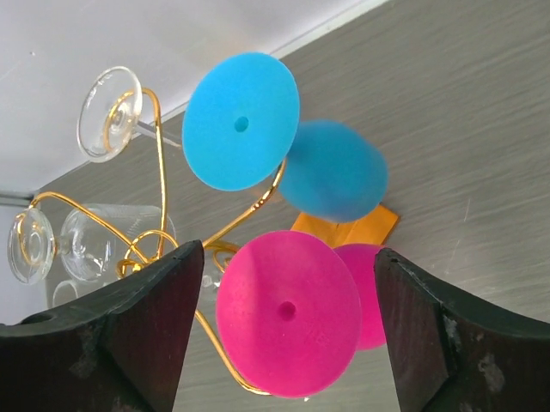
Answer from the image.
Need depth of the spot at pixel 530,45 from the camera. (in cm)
The depth is 42.0 centimeters.
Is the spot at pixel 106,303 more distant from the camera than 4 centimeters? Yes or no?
Yes
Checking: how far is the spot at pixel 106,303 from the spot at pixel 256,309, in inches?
I get 4.0 inches.
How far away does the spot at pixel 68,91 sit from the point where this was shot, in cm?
61.0 centimeters.
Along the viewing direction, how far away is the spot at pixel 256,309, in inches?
7.0 inches from the camera.
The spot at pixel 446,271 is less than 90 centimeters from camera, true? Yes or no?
Yes
